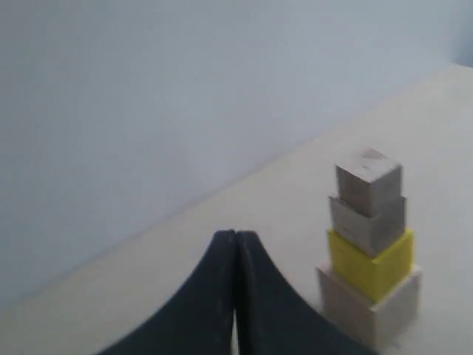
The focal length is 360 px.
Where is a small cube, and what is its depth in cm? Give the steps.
Pixel: (373, 323)
Endpoints: (323, 305), (418, 309)
Span in the image = √((418 - 323)² + (309 - 305)²) = 95 px
Actual span ≈ 11.2 cm
Depth = focal length × actual span / span in the image = 360 × 11.2 / 95 = 42.4 cm
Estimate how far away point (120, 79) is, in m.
0.500
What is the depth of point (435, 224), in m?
0.541
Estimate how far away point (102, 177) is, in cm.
55.4
